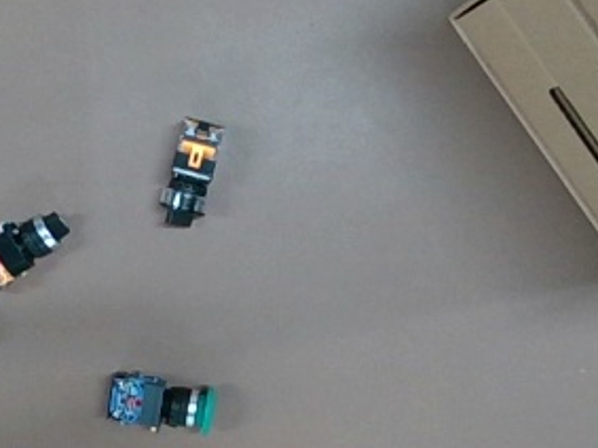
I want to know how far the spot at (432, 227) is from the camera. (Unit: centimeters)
Somewhere near 63.5 cm.
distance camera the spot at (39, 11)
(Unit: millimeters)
Maybe 594 mm.
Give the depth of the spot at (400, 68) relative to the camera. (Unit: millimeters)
About 627 mm from the camera.
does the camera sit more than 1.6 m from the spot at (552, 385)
no
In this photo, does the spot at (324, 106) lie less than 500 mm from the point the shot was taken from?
no
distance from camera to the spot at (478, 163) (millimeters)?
637 mm or so.
